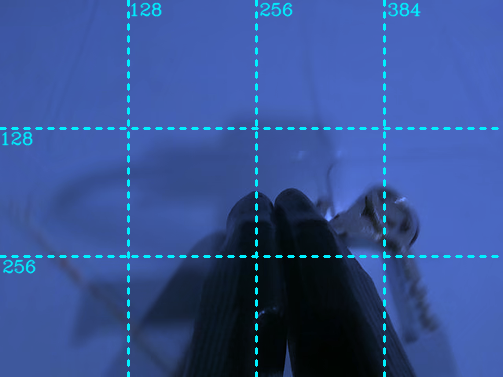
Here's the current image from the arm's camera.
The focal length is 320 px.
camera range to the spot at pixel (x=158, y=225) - 11.7 cm.
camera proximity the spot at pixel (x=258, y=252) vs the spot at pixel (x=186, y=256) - The spot at pixel (x=258, y=252).
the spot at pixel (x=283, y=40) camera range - 17.4 cm.
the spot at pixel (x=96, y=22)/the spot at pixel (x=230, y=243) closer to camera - The spot at pixel (x=230, y=243).
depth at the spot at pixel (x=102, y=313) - 10.2 cm.
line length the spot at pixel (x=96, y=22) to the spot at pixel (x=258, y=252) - 16.8 cm.
